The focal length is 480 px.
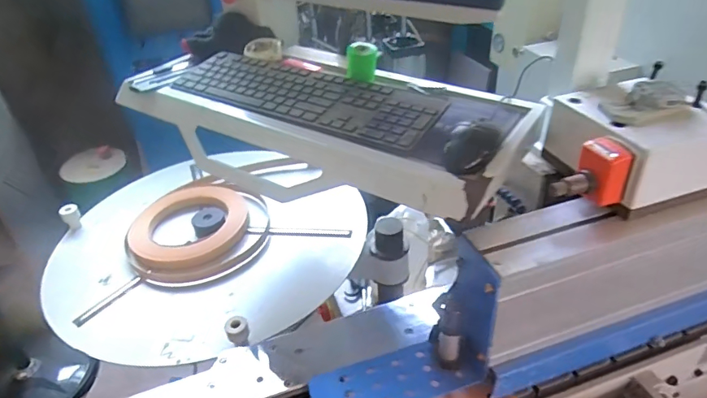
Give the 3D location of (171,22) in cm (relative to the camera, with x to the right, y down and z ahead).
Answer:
(-56.8, -55.0, 150.2)

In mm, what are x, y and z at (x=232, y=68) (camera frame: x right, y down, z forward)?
(-200, -215, 794)

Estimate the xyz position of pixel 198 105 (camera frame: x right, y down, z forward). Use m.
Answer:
(-0.232, -0.140, 0.724)

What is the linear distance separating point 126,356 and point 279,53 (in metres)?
0.562

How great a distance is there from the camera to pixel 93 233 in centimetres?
101.9

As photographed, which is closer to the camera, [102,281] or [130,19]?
[102,281]

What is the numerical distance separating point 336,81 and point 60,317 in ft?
2.123

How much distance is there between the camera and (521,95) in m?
0.916

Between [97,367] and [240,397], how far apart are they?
1.236 metres

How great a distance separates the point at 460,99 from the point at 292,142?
0.237 meters

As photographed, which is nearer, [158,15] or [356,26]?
[158,15]

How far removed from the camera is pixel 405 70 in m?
1.959

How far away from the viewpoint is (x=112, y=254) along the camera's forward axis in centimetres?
95.7

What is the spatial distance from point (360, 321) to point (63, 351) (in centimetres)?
139.7

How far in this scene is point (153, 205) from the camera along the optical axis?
42.04 inches

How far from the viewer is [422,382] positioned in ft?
1.961

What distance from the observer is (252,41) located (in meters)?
0.843

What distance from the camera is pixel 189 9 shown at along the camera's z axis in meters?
1.511

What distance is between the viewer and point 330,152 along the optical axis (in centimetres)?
60.5

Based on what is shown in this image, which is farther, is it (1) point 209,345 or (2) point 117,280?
(2) point 117,280

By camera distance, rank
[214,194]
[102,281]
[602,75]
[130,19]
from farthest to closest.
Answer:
[130,19] > [214,194] > [102,281] > [602,75]

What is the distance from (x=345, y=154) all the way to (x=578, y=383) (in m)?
0.448

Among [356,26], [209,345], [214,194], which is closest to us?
[209,345]
